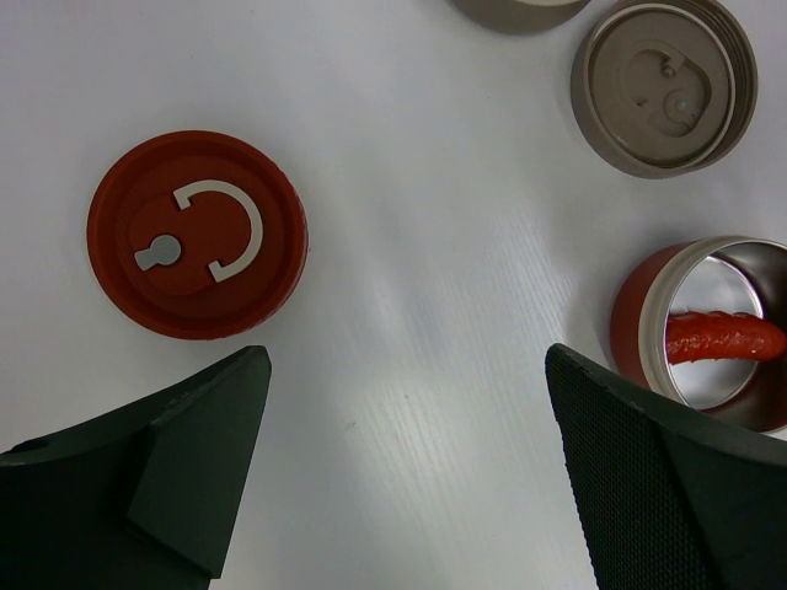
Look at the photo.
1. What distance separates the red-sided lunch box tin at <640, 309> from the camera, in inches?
10.6 in
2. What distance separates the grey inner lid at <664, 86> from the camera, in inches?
12.1 in
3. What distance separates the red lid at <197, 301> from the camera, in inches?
10.4 in
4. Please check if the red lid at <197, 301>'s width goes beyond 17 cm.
no
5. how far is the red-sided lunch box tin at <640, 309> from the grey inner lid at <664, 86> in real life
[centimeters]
15.1 cm
